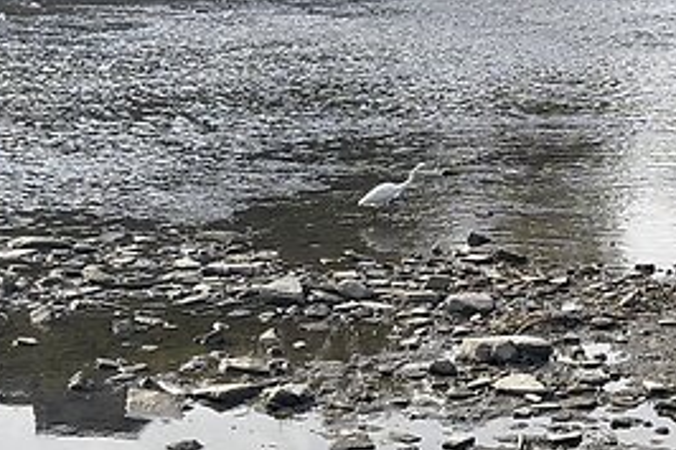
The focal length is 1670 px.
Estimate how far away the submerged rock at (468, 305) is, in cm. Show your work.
Opposite edges: (441, 304), (495, 304)
Actual size ~ 36.7 cm
Size in the image = 495 - 441 = 54 px
Depth = focal length * actual size / size in the image = 1670 * 36.7 / 54 = 1135.0 cm
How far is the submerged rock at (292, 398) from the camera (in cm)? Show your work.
Opposite edges: (263, 401), (315, 395)
Actual size ~ 29.6 cm
Size in the image = sqrt((315 - 263)**2 + (401 - 395)**2) = 52 px
Depth = focal length * actual size / size in the image = 1670 * 29.6 / 52 = 950.6 cm
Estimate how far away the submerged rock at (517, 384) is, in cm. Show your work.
Opposite edges: (491, 386), (548, 387)
Actual size ~ 32.0 cm
Size in the image = sqrt((548 - 491)**2 + (387 - 386)**2) = 57 px
Depth = focal length * actual size / size in the image = 1670 * 32.0 / 57 = 937.5 cm
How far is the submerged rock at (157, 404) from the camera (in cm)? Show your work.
Opposite edges: (124, 402), (182, 408)
Actual size ~ 32.9 cm
Size in the image = sqrt((182 - 124)**2 + (408 - 402)**2) = 58 px
Depth = focal length * actual size / size in the image = 1670 * 32.9 / 58 = 947.3 cm
